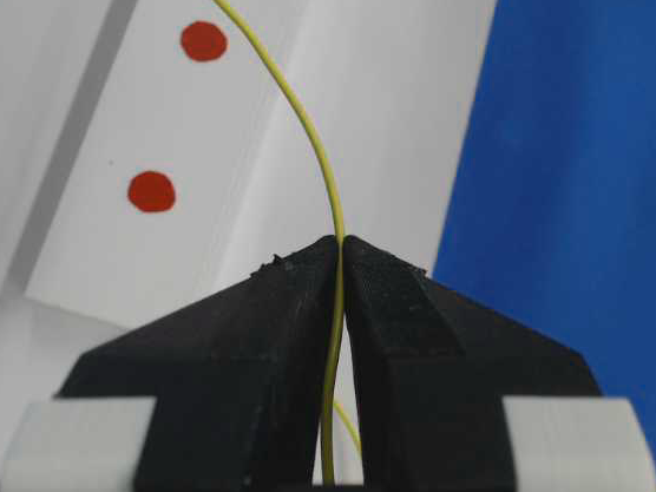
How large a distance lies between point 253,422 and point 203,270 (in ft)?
0.65

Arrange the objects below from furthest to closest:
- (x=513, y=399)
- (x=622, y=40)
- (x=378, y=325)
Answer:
(x=622, y=40) → (x=378, y=325) → (x=513, y=399)

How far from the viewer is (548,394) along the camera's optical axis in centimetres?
7.1

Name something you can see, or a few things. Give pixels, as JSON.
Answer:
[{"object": "wire", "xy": [327, 175]}]

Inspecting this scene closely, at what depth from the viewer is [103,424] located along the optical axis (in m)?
0.07

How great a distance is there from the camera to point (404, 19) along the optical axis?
31.7 centimetres

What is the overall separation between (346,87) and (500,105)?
70 mm

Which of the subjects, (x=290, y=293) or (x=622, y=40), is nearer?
(x=290, y=293)

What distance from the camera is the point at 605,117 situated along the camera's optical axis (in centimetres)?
33.4

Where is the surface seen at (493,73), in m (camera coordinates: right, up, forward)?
(0.073, 0.075, 0.327)

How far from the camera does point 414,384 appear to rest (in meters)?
0.07

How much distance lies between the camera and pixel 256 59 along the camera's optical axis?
279mm

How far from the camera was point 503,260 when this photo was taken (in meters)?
0.31

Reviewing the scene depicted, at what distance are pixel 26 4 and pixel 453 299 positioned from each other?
0.24m

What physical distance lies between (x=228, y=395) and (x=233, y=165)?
20.6 centimetres

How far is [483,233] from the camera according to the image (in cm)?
31.4

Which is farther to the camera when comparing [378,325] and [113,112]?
[113,112]

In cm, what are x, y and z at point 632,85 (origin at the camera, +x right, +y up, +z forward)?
(13.9, 7.3, 33.9)
